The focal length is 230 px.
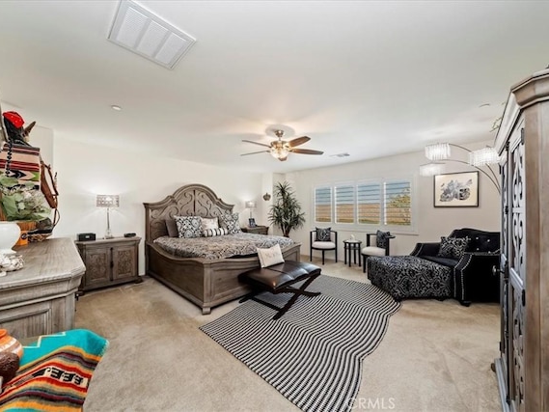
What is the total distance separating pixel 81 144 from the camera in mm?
3878

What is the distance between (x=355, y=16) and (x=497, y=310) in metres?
3.83

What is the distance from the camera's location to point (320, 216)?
20.8 feet

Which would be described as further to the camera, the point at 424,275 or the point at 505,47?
the point at 424,275

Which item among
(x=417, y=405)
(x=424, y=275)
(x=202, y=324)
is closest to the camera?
(x=417, y=405)

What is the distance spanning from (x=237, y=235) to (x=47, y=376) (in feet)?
13.8

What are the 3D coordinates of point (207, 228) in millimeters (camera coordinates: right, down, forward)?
(-1405, 466, 4779)

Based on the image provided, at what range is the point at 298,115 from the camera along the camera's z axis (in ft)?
9.01

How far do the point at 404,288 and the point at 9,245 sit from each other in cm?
394

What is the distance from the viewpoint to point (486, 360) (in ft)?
6.65

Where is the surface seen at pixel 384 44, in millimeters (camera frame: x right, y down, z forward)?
(775, -1138, 1612)

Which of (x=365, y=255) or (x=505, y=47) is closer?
(x=505, y=47)

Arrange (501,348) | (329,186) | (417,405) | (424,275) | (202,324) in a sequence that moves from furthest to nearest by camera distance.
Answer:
1. (329,186)
2. (424,275)
3. (202,324)
4. (501,348)
5. (417,405)

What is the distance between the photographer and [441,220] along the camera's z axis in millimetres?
4434

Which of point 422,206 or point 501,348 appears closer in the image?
point 501,348

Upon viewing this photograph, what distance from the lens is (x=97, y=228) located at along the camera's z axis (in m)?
4.09

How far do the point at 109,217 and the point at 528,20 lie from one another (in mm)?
5571

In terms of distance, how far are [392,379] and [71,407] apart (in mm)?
2073

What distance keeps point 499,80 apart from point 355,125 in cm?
141

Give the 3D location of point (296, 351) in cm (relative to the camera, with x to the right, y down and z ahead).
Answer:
(21, 137, 215)

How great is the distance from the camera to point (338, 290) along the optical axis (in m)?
3.70

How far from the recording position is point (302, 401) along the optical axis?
1608 mm

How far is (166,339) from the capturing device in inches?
92.9
